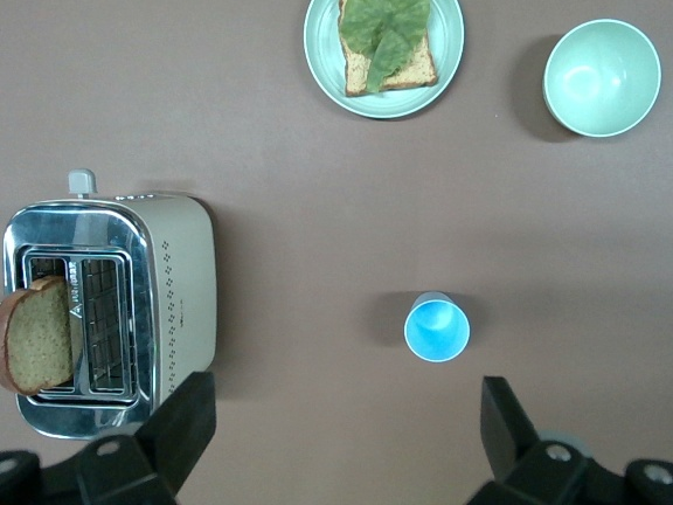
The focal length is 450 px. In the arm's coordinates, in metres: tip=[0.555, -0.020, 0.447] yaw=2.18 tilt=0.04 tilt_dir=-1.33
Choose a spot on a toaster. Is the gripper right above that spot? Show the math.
Toaster: pixel (133, 256)
Going straight down, the gripper lands at: (381, 250)
Offset right in the picture ≈ -0.242 m
Offset up in the picture ≈ 0.018 m
Picture right, in the arm's axes = (cos(yaw), sin(yaw)) = (cos(2.18), sin(2.18)) = (-0.572, 0.820)
Picture up, in the arm's axes = (-sin(yaw), cos(yaw)) = (-0.820, -0.572)
Move = offset right × picture right + offset up × picture up = -0.242 × (-0.572, 0.820) + 0.018 × (-0.820, -0.572) = (0.124, -0.209) m
Goal = tip + move = (0.555, -0.020) + (0.124, -0.209) = (0.679, -0.229) m
Distance to move = √(0.124² + (-0.209)²) = 0.243 m
Lined up (within 0.02 m)? 0.243 ≥ 0.02, so no
